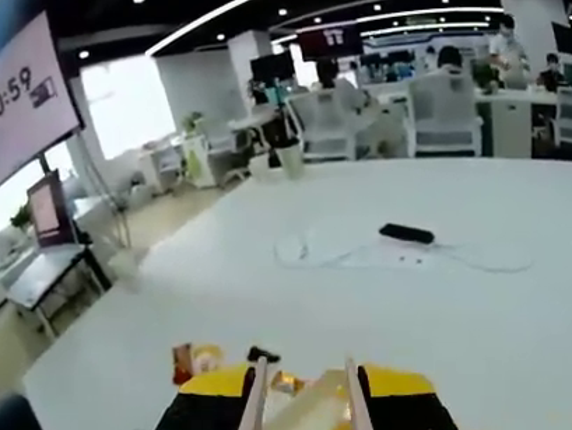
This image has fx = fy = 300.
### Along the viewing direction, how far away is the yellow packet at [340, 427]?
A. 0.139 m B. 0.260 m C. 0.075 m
B. 0.260 m

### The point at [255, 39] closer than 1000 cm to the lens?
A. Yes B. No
A. Yes

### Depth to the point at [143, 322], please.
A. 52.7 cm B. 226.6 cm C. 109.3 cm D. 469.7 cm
A. 52.7 cm

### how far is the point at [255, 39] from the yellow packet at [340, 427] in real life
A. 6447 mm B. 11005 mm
A. 6447 mm

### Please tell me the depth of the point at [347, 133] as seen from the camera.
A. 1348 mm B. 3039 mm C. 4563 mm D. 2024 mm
D. 2024 mm

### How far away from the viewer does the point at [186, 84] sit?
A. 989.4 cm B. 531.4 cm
B. 531.4 cm

